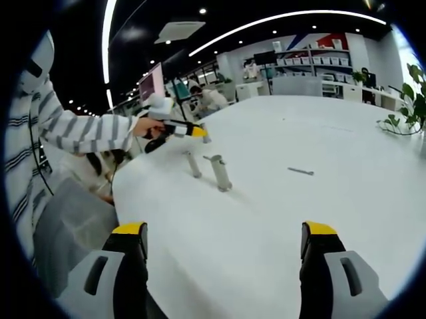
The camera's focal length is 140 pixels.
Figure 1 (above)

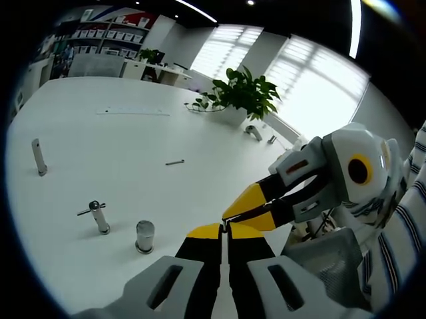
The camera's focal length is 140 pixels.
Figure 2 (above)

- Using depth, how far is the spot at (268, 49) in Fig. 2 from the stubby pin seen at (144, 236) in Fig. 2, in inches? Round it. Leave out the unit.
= 123
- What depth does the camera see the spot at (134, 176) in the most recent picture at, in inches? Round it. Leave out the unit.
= 9
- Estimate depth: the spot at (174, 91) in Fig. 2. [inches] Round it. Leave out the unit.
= 35
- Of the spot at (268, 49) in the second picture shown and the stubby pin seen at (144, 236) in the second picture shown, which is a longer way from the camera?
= spot at (268, 49) in the second picture shown
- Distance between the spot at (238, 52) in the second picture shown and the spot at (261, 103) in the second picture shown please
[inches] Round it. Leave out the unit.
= 110
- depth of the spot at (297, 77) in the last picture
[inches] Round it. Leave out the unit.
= 73
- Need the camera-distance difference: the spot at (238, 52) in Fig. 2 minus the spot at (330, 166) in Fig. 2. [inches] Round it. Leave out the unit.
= 92
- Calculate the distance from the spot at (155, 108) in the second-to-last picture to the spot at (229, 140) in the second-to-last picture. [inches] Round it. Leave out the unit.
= 9
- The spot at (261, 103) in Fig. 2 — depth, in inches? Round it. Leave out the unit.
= 28
